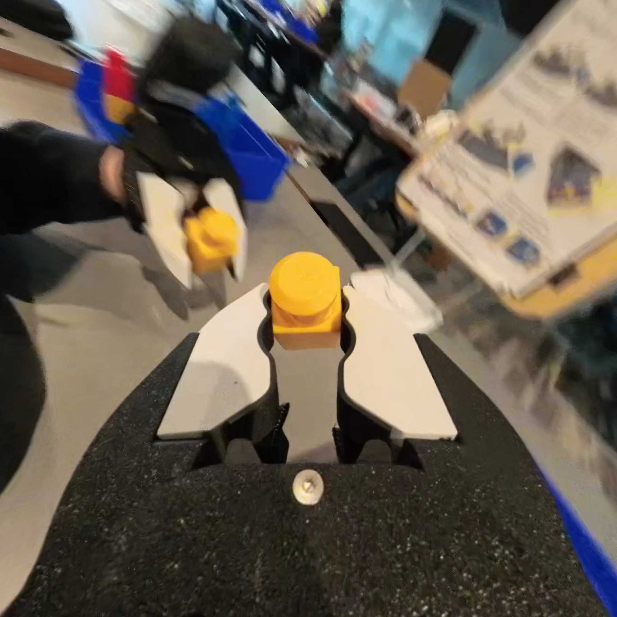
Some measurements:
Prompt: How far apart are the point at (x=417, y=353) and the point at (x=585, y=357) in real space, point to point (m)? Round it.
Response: 4.17 metres

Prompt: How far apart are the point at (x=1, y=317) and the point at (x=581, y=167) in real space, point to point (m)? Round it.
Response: 0.72 metres

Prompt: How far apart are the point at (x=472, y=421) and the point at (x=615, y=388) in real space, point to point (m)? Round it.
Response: 3.48 metres

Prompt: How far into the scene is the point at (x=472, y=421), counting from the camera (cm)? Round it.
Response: 6 centimetres

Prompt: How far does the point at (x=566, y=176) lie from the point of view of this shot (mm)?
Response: 381 millimetres

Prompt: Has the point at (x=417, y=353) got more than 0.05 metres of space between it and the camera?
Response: yes

